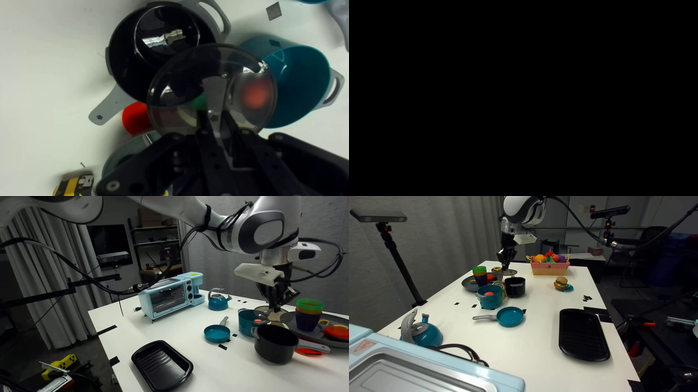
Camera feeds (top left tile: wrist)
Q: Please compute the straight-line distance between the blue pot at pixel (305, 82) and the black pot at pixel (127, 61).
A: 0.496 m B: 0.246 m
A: B
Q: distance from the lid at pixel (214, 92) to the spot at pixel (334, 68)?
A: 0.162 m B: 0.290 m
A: B
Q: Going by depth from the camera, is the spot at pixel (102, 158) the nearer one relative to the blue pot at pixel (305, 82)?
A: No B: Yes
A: A
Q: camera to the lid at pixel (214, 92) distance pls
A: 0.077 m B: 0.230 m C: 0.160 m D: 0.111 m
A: C
